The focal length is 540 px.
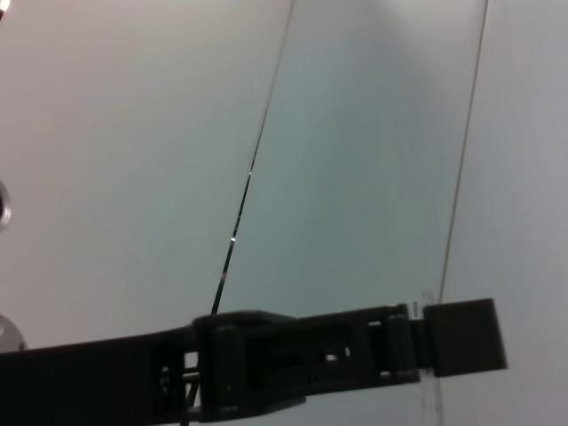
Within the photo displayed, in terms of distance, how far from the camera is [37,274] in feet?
2.211

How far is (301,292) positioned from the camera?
65.9cm

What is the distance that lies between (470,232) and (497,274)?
0.051 meters

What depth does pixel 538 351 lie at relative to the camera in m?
0.415

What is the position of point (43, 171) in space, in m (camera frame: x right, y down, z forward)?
(-0.314, -0.054, 0.689)

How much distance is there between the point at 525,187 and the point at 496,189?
1.07 inches

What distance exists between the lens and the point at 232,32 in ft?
2.806

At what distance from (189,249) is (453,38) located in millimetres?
453

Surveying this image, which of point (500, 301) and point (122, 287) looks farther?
point (122, 287)

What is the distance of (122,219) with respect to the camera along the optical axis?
739 millimetres

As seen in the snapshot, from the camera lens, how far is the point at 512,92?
0.519 m

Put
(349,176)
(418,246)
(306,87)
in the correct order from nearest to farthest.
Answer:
(418,246), (349,176), (306,87)

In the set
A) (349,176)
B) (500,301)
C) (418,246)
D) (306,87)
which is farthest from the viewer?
(306,87)

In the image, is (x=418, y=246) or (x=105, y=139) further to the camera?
(x=105, y=139)

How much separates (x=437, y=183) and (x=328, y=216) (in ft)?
0.517

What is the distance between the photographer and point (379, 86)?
67.5 centimetres

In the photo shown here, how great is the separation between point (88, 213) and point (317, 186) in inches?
12.00

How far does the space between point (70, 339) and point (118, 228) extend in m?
0.154

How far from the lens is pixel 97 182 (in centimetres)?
72.7

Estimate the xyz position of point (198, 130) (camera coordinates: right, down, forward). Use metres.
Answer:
(-0.138, -0.126, 0.813)

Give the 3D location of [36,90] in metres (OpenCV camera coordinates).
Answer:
(-0.323, -0.158, 0.694)

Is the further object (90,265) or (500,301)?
(90,265)

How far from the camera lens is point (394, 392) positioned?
0.503m
